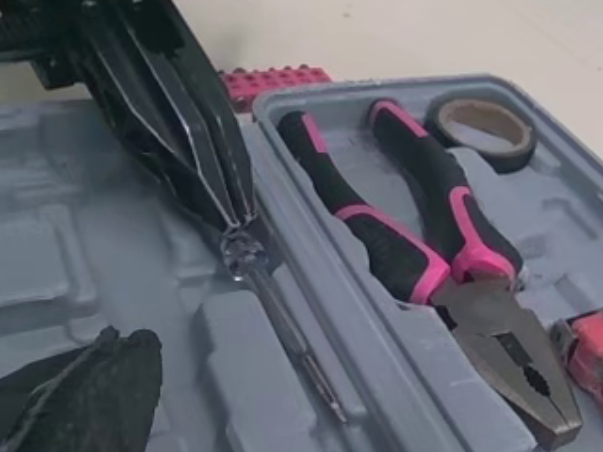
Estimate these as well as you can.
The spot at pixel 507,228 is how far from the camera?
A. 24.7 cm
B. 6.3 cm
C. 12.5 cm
A. 24.7 cm
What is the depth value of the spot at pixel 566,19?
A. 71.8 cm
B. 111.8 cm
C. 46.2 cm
C. 46.2 cm
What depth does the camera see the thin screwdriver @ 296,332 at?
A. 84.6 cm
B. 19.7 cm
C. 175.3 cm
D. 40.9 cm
B. 19.7 cm
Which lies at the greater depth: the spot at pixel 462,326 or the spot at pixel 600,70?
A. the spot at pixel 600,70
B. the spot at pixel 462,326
A. the spot at pixel 600,70
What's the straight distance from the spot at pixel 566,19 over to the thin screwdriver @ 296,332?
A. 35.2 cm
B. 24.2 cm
A. 35.2 cm
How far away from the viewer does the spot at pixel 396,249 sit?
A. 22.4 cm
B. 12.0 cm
A. 22.4 cm
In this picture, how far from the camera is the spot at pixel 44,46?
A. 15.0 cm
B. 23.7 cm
B. 23.7 cm
